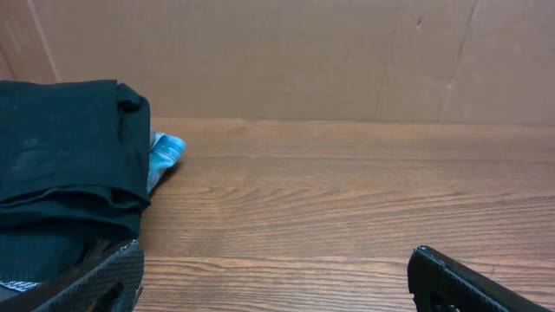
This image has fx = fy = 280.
> how far away is the spot at pixel (466, 227) from the camera in this shot
[A] 71.6 cm
[B] 49.8 cm
[C] 103.0 cm
[D] 34.6 cm
D
> How far into the scene is the spot at pixel (76, 102), counting from the camera?
[A] 28.4 cm
[B] 13.5 cm
[C] 41.3 cm
[D] 19.6 cm
A
> How far away does the spot at pixel (420, 133) sit from the point where this was shot?
[A] 106.0 cm
[B] 194.8 cm
[C] 358.1 cm
[D] 57.7 cm
D
> Could you estimate how far the spot at pixel (350, 70) is from the camera?
[A] 33.2 cm
[B] 57.6 cm
[C] 19.1 cm
B
> Is the spot at pixel (481, 177) nearer to the point the photo was taken from than the spot at pixel (262, 106)?
[A] No
[B] Yes
B
